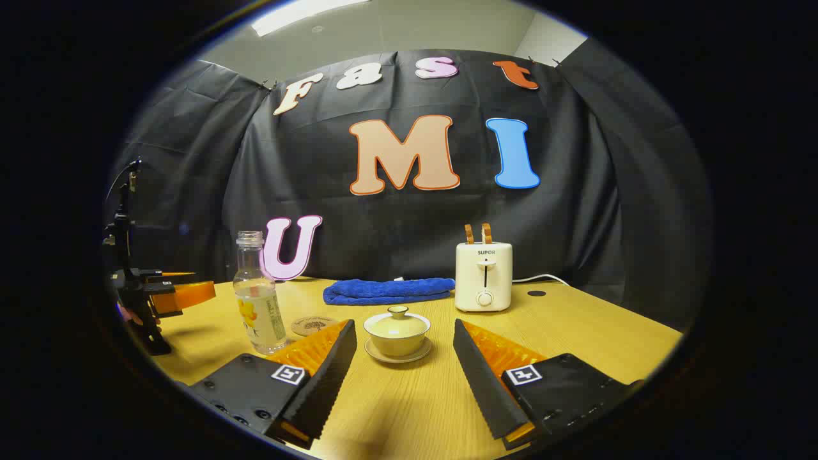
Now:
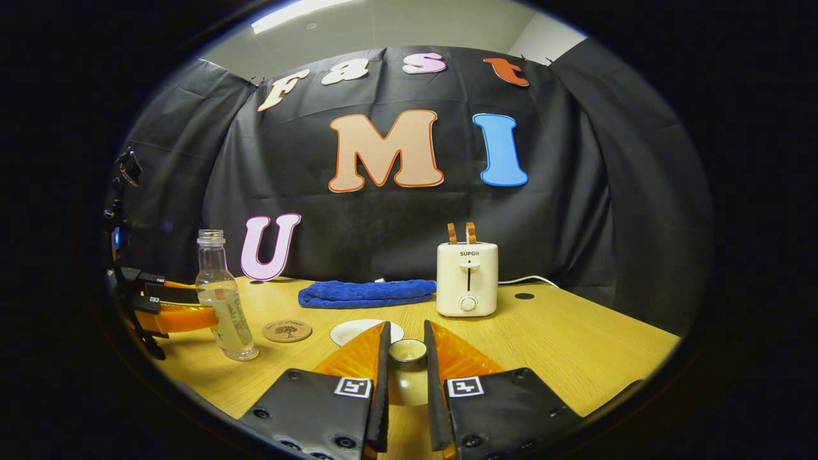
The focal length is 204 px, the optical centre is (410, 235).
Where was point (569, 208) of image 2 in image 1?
[579, 209]
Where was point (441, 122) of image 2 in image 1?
[456, 127]
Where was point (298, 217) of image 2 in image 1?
[319, 219]
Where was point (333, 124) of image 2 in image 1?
[353, 129]
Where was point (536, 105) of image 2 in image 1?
[546, 108]
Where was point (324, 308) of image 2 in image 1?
[348, 304]
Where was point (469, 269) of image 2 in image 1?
[486, 267]
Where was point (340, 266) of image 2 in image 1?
[360, 266]
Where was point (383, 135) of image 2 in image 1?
[401, 140]
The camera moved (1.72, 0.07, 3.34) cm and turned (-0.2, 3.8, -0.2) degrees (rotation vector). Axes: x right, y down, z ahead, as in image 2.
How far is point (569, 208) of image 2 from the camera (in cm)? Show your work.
Match in image 1: (579, 209)
Lens distortion: too large to triangulate
Estimated depth ≈ 52.0 cm
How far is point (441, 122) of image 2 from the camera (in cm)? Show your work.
Match in image 1: (456, 127)
Lens distortion: too large to triangulate
Estimated depth ≈ 60.3 cm
